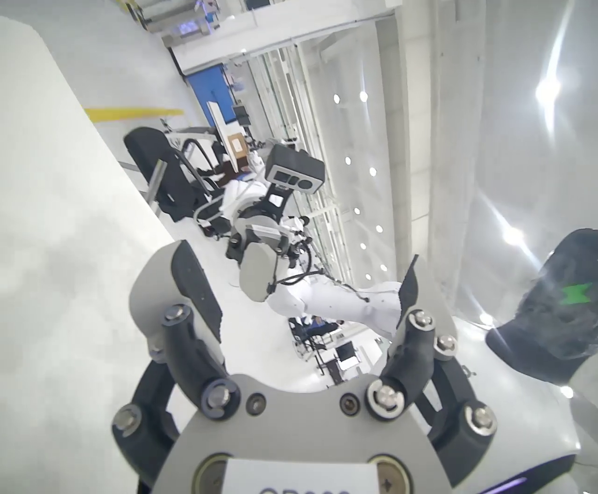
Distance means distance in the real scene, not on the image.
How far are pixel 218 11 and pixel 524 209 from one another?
6572 mm

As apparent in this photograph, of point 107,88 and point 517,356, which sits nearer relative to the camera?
point 517,356

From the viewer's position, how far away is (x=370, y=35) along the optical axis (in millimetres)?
4238

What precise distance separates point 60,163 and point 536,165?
5.025 metres

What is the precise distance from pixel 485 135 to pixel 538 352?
16.104 feet

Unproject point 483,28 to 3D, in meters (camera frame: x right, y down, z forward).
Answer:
(2.778, -3.398, 3.039)

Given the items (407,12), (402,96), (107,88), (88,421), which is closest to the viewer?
(88,421)

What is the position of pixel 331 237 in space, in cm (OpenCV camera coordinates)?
(83.6, -28.3, 683.1)

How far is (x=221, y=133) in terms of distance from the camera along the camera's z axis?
1894 mm

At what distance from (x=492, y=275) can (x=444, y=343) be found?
5912 millimetres

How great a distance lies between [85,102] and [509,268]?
20.576 feet

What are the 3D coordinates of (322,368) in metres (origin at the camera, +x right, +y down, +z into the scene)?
(0.498, 3.390, 6.154)

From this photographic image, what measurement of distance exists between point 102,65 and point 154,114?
0.790 meters

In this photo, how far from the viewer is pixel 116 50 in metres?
2.160

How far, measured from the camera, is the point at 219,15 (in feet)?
12.994

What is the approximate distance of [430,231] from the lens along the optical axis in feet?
18.949

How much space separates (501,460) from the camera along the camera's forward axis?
0.248 meters

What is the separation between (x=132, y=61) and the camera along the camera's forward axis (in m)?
2.461

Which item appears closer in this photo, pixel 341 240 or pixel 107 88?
pixel 107 88

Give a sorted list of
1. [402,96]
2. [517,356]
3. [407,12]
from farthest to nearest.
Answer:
[402,96]
[407,12]
[517,356]

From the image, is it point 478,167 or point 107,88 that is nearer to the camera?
point 107,88

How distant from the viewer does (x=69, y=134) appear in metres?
0.378

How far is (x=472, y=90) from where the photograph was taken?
11.960ft
